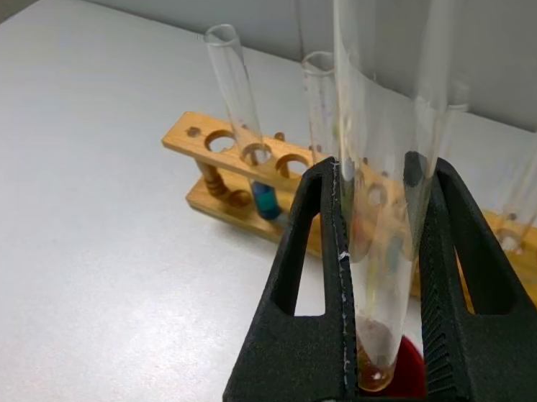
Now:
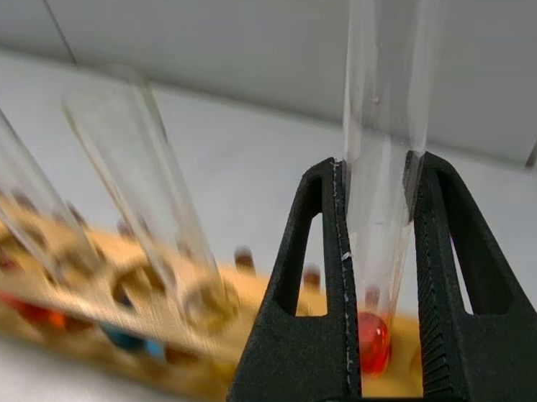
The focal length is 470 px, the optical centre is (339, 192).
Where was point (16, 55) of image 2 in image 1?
[260, 49]
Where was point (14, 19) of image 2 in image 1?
[271, 22]
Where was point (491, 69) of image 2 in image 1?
out of view
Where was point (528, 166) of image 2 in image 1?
out of view
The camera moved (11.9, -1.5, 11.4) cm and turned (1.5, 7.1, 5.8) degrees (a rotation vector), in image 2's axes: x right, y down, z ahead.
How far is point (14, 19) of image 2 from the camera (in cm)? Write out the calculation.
Same point in image 1: (271, 22)
Lens distortion: small
Corrected for the turn = (271, 22) rotated by (-1.5, -7.1, -5.8) degrees = (194, 42)
Shift in x = 194 - 14 = 180 px
Pixels from centre = 194 - 339 = -145 px
Depth = (focal length * move right - pixels from centre * move ahead) / shift = (470 * 11.9 - (-145) * 11.4) / 180 = (5593 - (-1653)) / 180 = 7246 / 180 = 40.3 cm
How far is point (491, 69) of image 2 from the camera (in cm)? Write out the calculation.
Same point in image 1: out of view, so can't triangulate
Depth ≈ 29.7 cm
